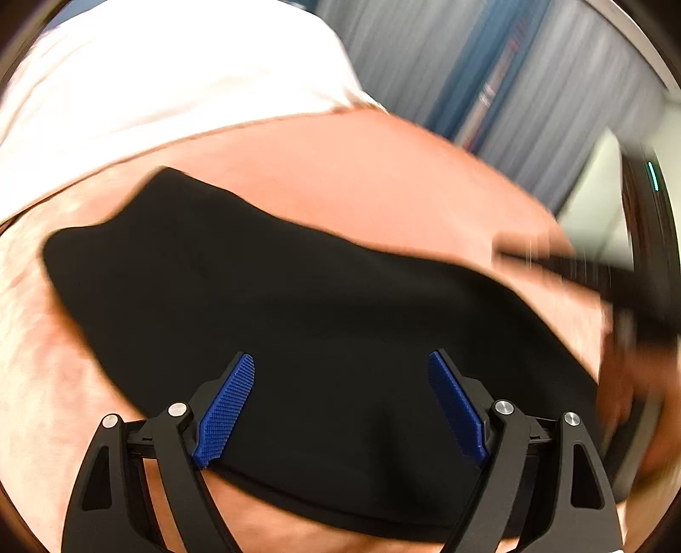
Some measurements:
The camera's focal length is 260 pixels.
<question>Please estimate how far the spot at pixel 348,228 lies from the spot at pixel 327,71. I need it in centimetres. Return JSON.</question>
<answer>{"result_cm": 68.9}</answer>
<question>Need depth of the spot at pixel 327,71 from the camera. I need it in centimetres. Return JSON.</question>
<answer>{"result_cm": 61.4}</answer>
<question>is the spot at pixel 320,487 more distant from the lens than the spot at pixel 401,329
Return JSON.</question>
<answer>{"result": false}</answer>
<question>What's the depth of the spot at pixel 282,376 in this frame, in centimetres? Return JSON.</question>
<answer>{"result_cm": 13.2}</answer>
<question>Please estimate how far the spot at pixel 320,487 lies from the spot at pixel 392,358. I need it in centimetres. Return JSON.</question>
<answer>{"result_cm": 9.0}</answer>
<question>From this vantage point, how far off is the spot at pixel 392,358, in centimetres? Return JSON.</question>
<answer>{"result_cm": 16.0}</answer>
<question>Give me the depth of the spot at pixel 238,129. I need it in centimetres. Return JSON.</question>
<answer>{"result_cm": 39.6}</answer>
